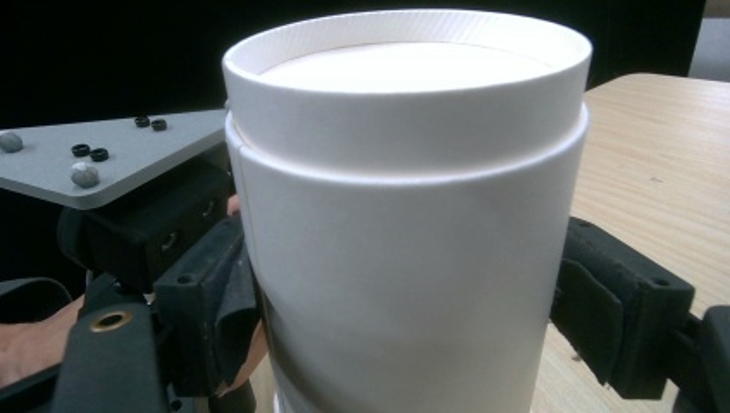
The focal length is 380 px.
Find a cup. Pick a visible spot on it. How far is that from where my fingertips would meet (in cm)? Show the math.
Where the fingertips would meet: pixel (393, 228), depth: about 11.2 cm
Cup: pixel (407, 121), depth: about 4.4 cm
Forward = object depth - fingertip depth = 4.4 - 11.2 = -6.8 cm
Right of the fingertips: about -0.4 cm
Down from the fingertips: about -1.7 cm
Total distance = sqrt(forward^2 + right^2 + down^2) = sqrt((-6.8)^2 + (-0.4)^2 + (-1.7)^2) = 7.0 cm
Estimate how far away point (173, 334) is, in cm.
6.6
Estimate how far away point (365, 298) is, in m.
0.057
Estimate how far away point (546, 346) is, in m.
0.219
